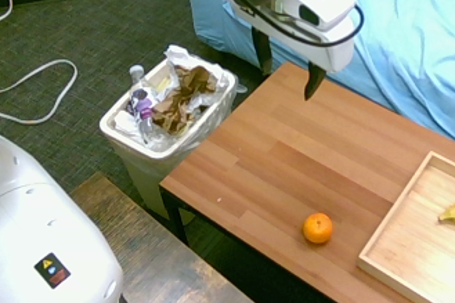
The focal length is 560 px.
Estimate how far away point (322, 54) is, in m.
0.763
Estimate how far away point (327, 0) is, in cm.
70.7
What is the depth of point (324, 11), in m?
0.699
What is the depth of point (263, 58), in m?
0.883
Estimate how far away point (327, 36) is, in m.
0.726
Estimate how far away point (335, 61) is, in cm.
74.9
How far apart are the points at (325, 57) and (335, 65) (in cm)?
1.8
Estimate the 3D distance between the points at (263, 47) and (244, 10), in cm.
7.0
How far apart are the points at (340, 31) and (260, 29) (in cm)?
16.1
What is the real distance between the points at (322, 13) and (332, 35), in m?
0.034
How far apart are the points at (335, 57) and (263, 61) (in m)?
0.176
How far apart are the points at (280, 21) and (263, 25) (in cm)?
4.0
